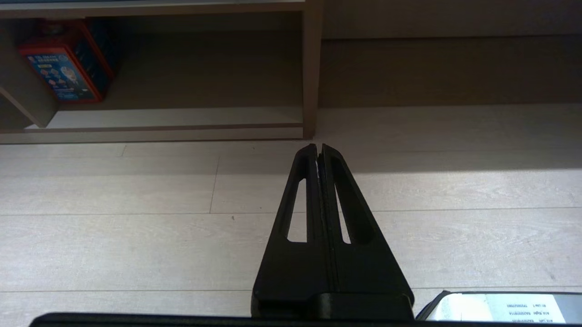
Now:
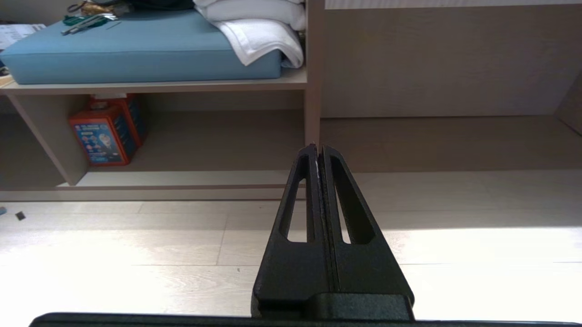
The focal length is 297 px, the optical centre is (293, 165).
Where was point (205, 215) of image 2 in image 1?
[194, 157]
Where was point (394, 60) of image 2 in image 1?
out of view
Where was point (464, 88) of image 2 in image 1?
[494, 0]
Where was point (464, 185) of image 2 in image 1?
[478, 121]
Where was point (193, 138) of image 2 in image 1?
[174, 68]
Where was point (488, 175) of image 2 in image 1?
[506, 110]
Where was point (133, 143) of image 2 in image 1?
[105, 76]
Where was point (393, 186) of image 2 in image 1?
[400, 123]
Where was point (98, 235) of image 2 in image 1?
[81, 181]
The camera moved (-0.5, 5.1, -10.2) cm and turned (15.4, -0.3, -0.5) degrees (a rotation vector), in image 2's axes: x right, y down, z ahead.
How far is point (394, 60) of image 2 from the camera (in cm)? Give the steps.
Same point in image 1: out of view, so can't triangulate
Depth by eye ≈ 122.9 cm
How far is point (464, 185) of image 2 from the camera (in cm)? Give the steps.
Same point in image 1: (478, 121)
Lens distortion: small
With the camera's turn undone = (478, 121) rotated by (-15.4, 0.3, 0.5) degrees = (480, 203)
Disparity in y = 203 - 185 = 18 px
Pixels from centre = 203 - 165 = 38 px
Depth = (focal length × move down - pixels from centre × move ahead) / disparity = (297 × 5.1 - 38 × (-10.2)) / 18 = (1514.7 - (-387.6)) / 18 = 1902.3 / 18 = 105.7 cm
